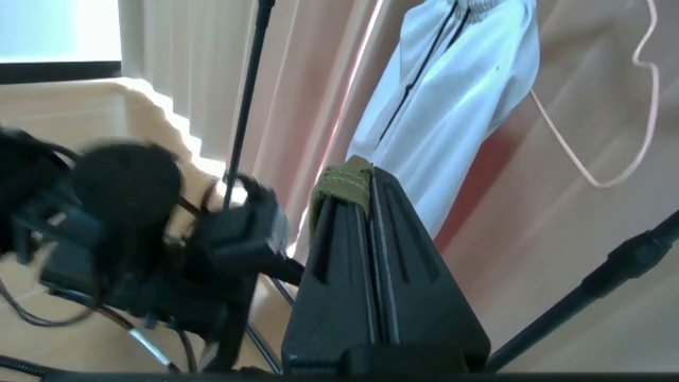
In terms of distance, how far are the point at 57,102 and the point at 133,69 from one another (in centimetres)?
32.6

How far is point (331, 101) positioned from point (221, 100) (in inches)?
19.20

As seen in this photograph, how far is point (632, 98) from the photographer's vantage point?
0.483 m

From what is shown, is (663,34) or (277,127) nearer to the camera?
(663,34)

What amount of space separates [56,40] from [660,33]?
6.318ft

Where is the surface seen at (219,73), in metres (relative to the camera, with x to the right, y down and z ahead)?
(-0.359, -0.359, 1.036)

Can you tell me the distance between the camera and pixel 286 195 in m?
1.041

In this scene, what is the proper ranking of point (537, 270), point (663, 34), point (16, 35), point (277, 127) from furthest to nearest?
1. point (16, 35)
2. point (277, 127)
3. point (537, 270)
4. point (663, 34)

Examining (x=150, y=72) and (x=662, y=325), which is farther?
(x=150, y=72)

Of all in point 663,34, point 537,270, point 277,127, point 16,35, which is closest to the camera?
point 663,34

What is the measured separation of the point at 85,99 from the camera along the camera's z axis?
147.1 cm

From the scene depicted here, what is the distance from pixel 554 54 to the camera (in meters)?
0.520

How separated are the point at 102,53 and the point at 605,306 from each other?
200.4cm

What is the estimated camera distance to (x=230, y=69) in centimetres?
102.5

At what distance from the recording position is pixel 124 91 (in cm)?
157.2

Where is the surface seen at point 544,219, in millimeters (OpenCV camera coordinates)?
(372, 48, 613)

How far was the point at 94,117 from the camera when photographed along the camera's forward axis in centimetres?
140.4

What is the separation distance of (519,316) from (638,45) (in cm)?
52.9

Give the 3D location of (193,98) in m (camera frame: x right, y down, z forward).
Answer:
(-0.512, -0.335, 1.216)

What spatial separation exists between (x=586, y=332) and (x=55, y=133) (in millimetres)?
1747

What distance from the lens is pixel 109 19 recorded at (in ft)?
4.801

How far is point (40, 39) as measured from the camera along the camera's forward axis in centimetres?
139.1

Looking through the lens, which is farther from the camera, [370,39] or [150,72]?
[150,72]
